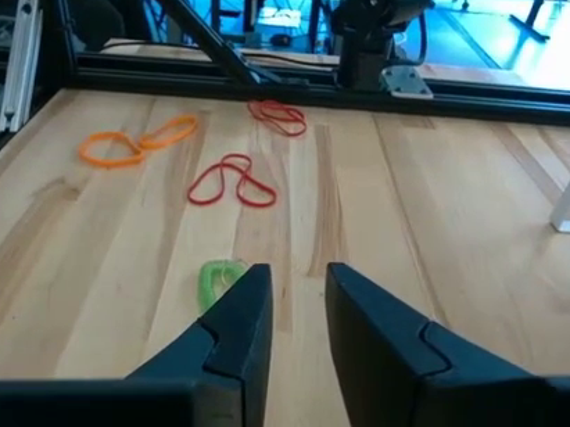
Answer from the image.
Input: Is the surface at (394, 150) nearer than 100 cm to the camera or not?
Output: yep
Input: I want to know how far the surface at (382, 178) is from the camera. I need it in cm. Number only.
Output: 43.2
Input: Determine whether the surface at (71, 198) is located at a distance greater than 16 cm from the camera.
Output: yep
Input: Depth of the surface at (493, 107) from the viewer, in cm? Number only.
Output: 55.0
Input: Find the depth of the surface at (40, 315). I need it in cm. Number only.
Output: 27.2
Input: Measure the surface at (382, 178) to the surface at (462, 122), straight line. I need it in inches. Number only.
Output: 7.1
